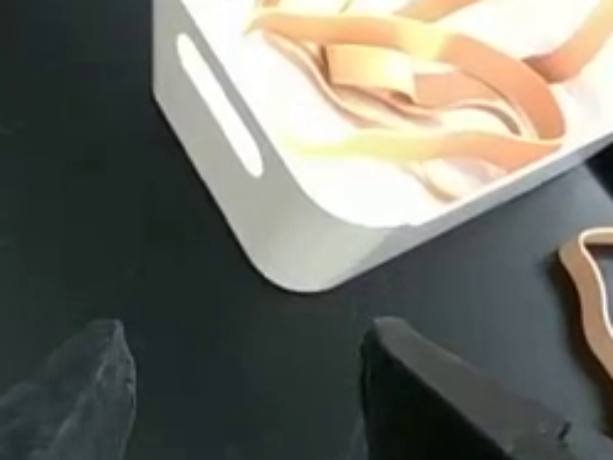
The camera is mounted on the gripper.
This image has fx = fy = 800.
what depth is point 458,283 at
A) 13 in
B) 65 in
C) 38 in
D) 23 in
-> A)
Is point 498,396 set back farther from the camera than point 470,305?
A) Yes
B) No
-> B)
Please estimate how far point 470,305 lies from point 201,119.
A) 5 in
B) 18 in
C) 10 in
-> A)
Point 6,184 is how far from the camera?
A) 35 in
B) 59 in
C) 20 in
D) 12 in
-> D)
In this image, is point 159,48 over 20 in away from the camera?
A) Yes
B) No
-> B)
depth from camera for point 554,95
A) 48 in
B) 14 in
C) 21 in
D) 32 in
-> B)
